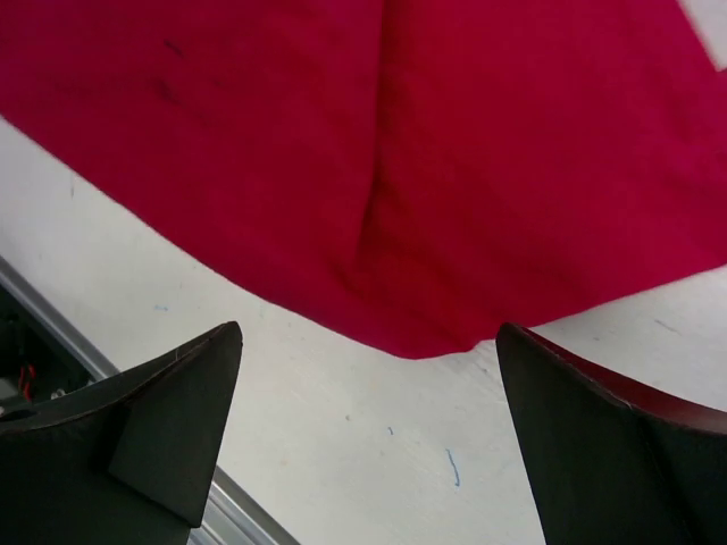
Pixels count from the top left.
Input: Quick one: depth of the surface at column 452, row 134 (cm)?
Output: ~25.2 cm.
Input: Say how far the surface at column 481, row 308 is from the surface at column 60, row 416. I need it in cm.
Output: ~21.8 cm.
Input: Guess how far the surface at column 376, row 436 is from the lens. I need it in cm.
Output: ~30.1 cm.
Input: Which one is farther, camera-wise: the surface at column 153, row 236 or the surface at column 481, row 308?
Output: The surface at column 153, row 236.
Input: Which is nearer to us in this shot, the surface at column 60, row 416 or the surface at column 343, row 281?
Output: The surface at column 60, row 416.
Input: What's the depth to the surface at column 390, row 125 (cm)?
Output: ~26.4 cm.
Input: What's the as-the-crow-flies distance from the surface at column 153, row 236 to the surface at column 452, row 134 (cm)?
Output: ~25.6 cm.
